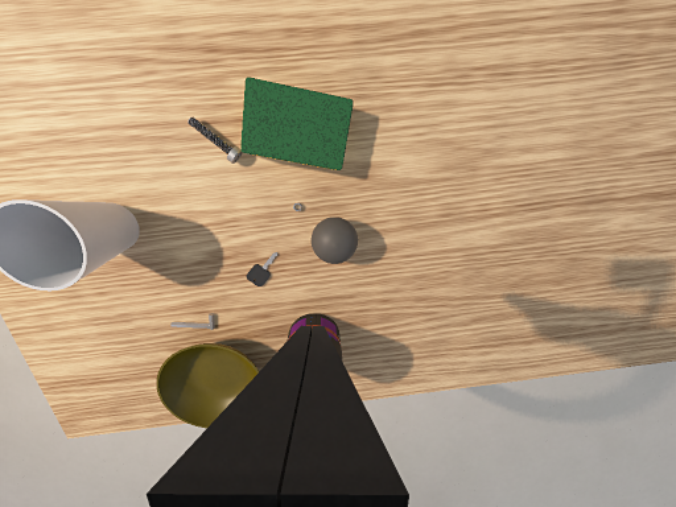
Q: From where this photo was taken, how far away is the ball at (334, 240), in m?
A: roughly 0.294 m
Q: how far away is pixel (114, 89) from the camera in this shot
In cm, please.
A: roughly 28.8 cm
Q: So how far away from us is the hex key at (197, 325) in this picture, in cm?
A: roughly 36.9 cm
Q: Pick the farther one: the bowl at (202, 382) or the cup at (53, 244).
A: the bowl
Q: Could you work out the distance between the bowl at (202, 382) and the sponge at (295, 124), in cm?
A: roughly 38.3 cm
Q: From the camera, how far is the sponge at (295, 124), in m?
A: roughly 0.277 m
